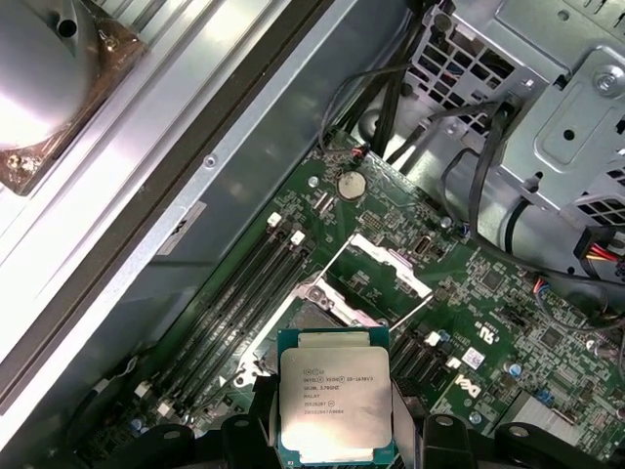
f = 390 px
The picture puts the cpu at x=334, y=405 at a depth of 14.4 centimeters.
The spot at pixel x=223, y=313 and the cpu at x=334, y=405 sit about 15.3 centimeters from each other.
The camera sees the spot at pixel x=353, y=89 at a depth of 27.6 centimeters.
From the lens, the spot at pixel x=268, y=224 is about 27.9 centimeters away.
